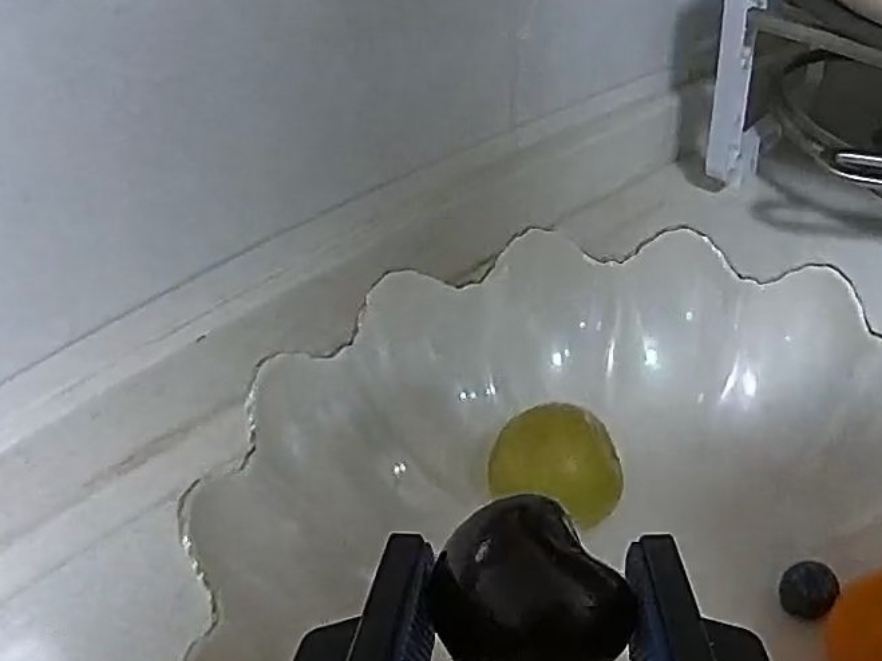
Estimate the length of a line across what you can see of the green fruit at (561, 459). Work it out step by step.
True span ≈ 4.7 cm
Opposite edges: (497, 434), (622, 484)
Span in pixels = √((622 − 497)² + (484 − 434)²) = 135 px
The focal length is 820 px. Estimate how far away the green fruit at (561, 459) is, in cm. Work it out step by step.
Depth = focal length × true span ÷ span in pixels = 820 × 4.7 ÷ 135 = 28.5 cm
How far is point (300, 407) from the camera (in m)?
0.28
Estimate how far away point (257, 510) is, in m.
0.25
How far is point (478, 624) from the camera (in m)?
0.10
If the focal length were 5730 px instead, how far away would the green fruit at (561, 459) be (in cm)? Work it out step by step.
Depth = focal length × true span ÷ span in pixels = 5730 × 4.7 ÷ 135 = 199.5 cm
